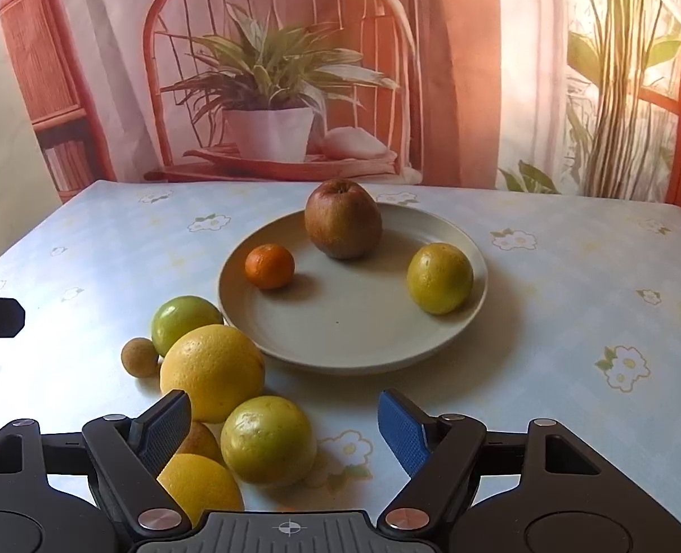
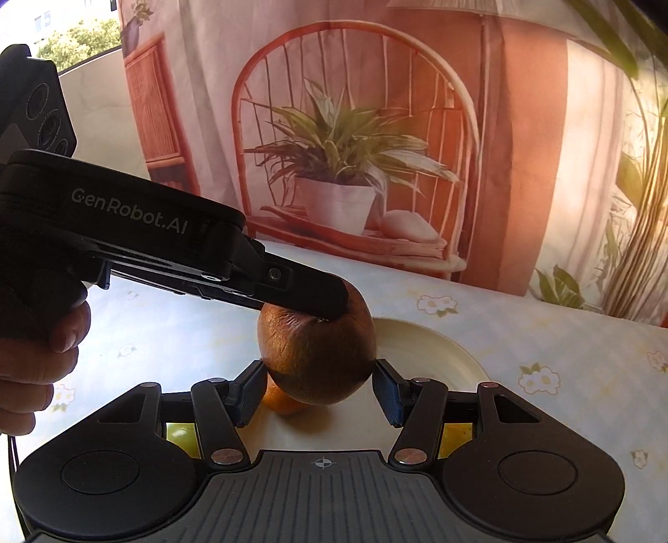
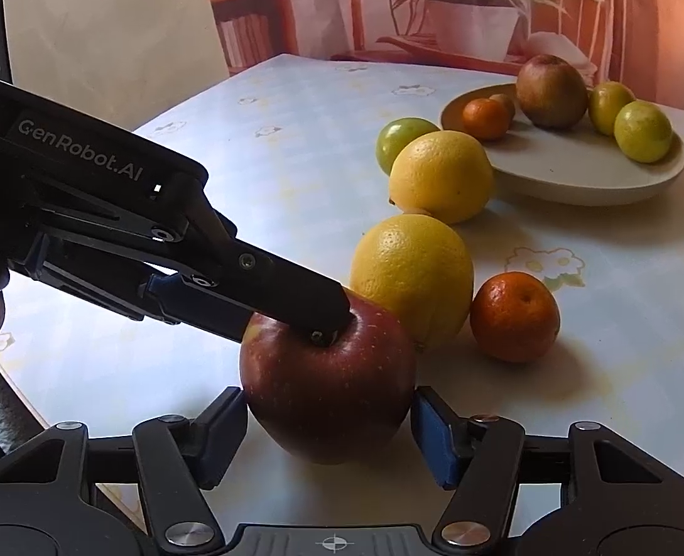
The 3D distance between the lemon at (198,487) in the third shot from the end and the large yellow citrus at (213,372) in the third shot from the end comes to 0.065 m.
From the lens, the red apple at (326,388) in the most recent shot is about 0.118 m away.
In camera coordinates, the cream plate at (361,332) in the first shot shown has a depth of 0.279 m.
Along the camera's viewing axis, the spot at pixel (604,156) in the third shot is 0.312 m out.
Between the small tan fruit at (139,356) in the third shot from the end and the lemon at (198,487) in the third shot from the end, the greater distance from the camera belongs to the small tan fruit.
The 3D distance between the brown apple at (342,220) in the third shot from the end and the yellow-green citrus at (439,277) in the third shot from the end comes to 0.091 m.
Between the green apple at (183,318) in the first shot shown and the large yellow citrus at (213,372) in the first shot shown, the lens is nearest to the large yellow citrus.
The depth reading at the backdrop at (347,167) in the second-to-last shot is 0.432 m.
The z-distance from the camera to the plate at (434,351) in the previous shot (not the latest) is 0.241 m.
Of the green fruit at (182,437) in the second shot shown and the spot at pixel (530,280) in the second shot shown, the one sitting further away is the spot at pixel (530,280) in the second shot shown.
